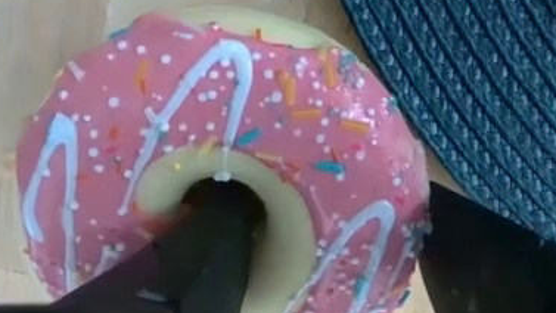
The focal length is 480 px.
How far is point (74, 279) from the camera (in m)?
0.09
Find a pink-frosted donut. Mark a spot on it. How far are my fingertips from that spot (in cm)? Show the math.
Where the fingertips would meet: at (342, 207), depth ≈ 10.9 cm
Pink-frosted donut: at (195, 102), depth ≈ 8.2 cm
Ahead = object depth - fingertip depth = 8.2 - 10.9 = -2.7 cm
Right of the fingertips ≈ -2.8 cm
Down from the fingertips ≈ -2.2 cm
Distance = √(ahead² + right² + down²) = √((-2.7)² + (-2.8)² + (-2.2)²) = 4.5 cm
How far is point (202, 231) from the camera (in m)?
0.08
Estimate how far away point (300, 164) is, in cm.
8.3
